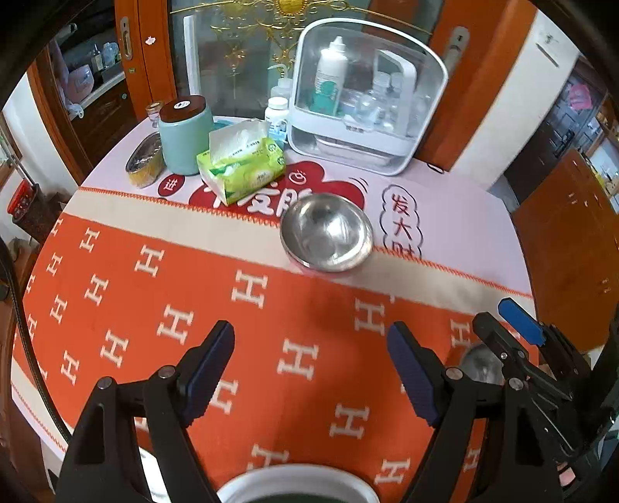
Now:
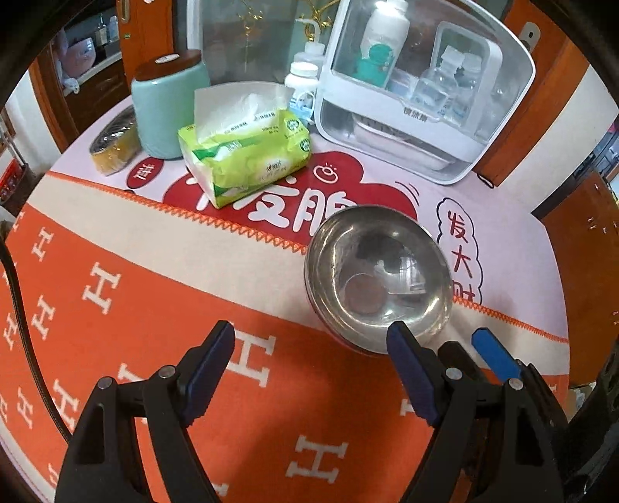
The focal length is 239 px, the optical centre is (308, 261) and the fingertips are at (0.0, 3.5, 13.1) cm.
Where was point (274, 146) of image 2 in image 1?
[260, 163]
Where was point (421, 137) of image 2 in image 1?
[362, 144]
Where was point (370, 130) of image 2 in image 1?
[326, 144]
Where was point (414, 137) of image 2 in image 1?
[358, 145]
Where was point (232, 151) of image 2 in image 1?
[235, 169]
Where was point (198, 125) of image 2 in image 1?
[212, 153]
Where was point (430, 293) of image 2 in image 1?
[357, 240]
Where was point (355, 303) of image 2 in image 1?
[314, 252]
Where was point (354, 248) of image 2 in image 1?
[309, 218]
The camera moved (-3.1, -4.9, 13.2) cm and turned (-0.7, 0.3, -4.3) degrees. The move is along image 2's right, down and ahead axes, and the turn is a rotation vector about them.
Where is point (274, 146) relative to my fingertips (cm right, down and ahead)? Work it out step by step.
Match in image 1: (260, 163)
Lens distortion: small
Corrected for the turn = (260, 163) rotated by (0.7, -0.3, 4.3) degrees = (266, 156)
Shift in y = 156 − 146 = 10 px
Pixels from centre = 156 − 261 = -105 px
Depth = (focal length × move down − pixels from centre × move ahead) / shift = (239 × (-4.9) − (-105) × 13.2) / 10 = (-1171.1 − (-1386)) / 10 = 214.9 / 10 = 21.5 cm
Right of the camera ≈ -3.3 cm
Down from the camera ≈ -11.3 cm
Offset = (right, down, depth) − fingertips = (-3.3, -11.3, 21.5) − (0.0, 3.5, 13.1) = (-3.3, -14.8, 8.4) cm
Between the fingers? no
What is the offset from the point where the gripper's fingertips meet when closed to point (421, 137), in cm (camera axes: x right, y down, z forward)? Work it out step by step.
Match in image 1: (362, 144)
Lens distortion: too large to triangulate
Depth by eye ≈ 23.9 cm
Right of the camera ≈ 13.8 cm
Down from the camera ≈ -15.1 cm
Offset = (right, down, depth) − fingertips = (13.8, -15.1, 23.9) − (0.0, 3.5, 13.1) = (13.8, -18.6, 10.8) cm
Between the fingers? no
